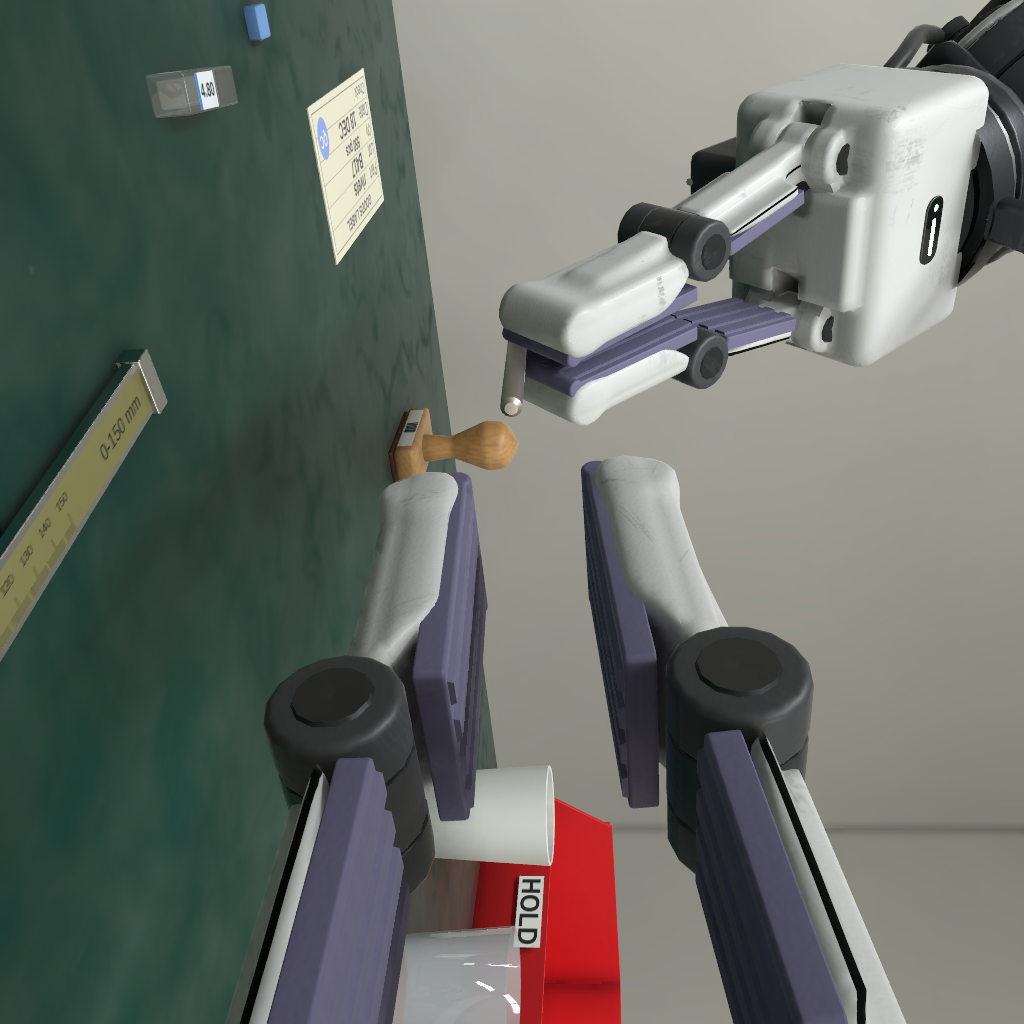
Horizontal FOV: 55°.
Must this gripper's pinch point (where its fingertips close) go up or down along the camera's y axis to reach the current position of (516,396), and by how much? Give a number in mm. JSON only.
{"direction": "up", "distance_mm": 36}

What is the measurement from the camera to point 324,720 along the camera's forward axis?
99 mm

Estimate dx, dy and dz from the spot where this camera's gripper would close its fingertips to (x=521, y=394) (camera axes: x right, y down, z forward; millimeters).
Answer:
(-1, -37, 78)

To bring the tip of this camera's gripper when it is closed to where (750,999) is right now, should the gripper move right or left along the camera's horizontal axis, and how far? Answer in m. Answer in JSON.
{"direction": "right", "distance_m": 0.018}

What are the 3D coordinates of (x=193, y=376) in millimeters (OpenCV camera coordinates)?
(-108, -46, 333)

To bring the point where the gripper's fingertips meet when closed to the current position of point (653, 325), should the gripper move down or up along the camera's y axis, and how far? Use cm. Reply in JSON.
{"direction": "up", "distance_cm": 5.8}

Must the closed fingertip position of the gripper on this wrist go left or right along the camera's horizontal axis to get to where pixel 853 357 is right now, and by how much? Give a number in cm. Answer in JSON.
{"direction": "right", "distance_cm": 9.5}

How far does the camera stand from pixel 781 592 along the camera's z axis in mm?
1739

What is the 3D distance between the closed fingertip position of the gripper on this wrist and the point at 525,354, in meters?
0.109

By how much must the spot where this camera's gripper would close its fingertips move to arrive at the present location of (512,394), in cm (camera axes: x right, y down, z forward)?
(-0.3, -3.7, 7.5)

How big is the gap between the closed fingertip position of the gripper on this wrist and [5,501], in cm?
15.4

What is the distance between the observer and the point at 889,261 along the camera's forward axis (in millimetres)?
266

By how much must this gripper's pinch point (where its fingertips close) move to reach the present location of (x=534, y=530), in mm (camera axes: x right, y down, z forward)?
(36, 21, 1575)

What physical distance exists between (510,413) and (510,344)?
0.103 ft

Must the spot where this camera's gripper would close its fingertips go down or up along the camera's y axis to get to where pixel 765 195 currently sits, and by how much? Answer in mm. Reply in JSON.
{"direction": "up", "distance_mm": 92}

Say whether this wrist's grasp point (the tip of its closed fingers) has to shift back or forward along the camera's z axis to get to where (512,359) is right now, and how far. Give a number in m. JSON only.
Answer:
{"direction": "forward", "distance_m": 0.092}

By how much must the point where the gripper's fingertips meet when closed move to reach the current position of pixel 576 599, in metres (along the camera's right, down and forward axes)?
(0.114, 0.148, 1.647)

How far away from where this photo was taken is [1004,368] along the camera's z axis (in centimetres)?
148.7
